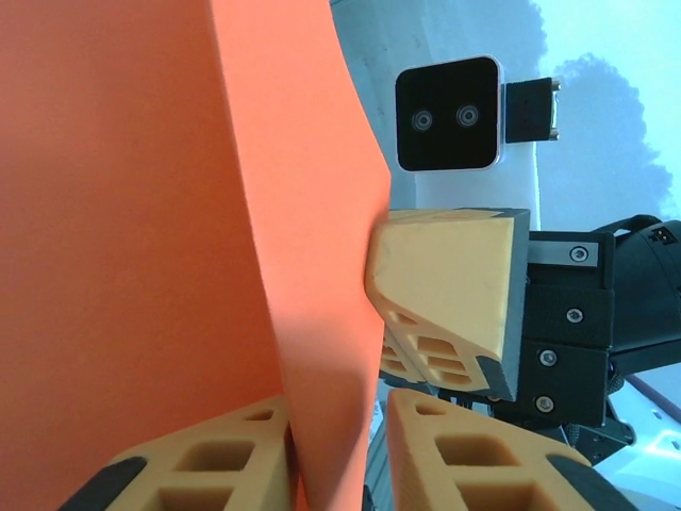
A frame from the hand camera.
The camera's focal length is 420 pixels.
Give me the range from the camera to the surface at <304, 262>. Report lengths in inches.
2.9 inches
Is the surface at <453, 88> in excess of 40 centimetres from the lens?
no
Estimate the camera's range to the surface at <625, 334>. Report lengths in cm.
19.7 centimetres
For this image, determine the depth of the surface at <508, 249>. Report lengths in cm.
9.6 centimetres
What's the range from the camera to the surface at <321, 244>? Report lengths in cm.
7.7 centimetres
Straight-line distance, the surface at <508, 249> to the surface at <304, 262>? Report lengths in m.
0.050 metres
